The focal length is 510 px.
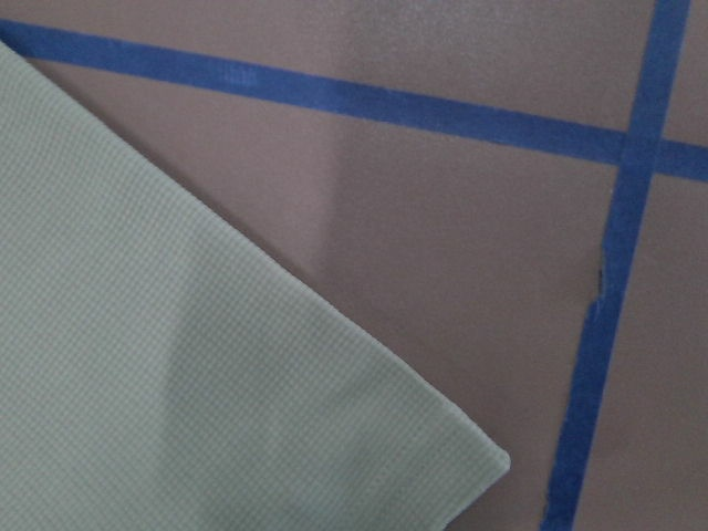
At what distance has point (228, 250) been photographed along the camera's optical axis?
157 millimetres

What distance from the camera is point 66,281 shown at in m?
0.16

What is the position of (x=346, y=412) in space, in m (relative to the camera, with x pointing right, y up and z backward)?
(-0.003, -0.045, -0.157)

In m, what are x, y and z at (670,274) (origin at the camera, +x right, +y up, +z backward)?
(0.094, -0.003, -0.152)

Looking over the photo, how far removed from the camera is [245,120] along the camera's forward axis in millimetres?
156

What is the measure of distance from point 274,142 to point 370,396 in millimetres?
83

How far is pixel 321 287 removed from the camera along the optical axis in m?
0.16

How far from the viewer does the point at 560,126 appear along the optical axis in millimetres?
152

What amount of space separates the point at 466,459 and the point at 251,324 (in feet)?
0.25

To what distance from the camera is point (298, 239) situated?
156mm

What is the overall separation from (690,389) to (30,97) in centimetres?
22.1

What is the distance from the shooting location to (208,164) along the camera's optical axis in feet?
0.51

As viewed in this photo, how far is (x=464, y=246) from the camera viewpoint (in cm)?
15.4

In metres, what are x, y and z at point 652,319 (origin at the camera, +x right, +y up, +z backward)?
(0.089, -0.017, -0.153)

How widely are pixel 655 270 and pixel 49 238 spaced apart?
185mm

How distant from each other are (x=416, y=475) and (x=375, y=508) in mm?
17

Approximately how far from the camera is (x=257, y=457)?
0.16m

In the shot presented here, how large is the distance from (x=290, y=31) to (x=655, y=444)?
0.546 ft
